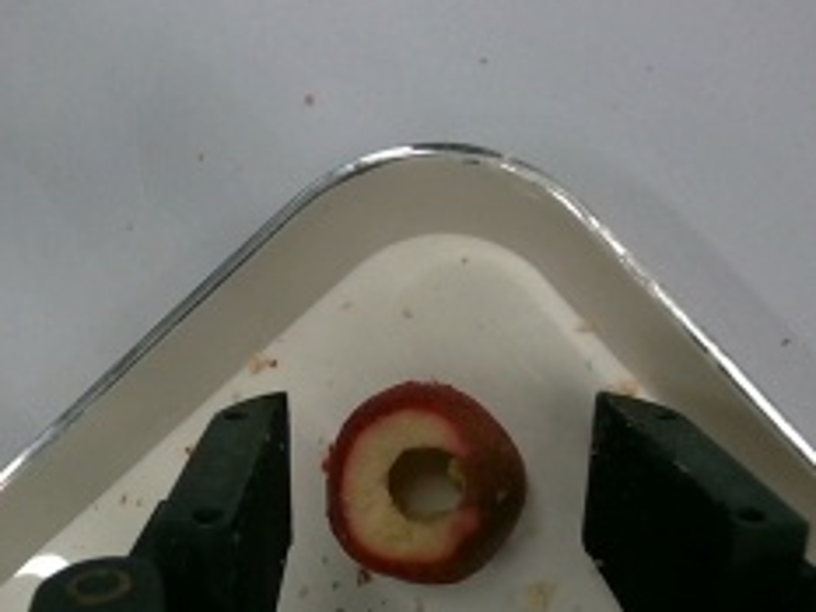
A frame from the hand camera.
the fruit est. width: 27 millimetres
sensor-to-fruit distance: 107 millimetres
